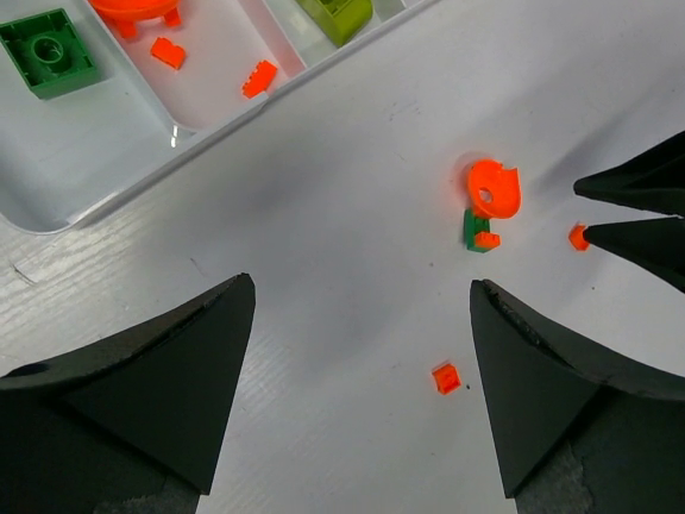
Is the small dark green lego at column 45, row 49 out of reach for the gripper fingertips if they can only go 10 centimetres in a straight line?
Yes
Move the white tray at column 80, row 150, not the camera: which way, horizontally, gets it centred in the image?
right
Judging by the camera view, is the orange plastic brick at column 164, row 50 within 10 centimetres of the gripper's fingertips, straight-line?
No
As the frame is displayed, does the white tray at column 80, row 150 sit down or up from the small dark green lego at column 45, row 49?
down
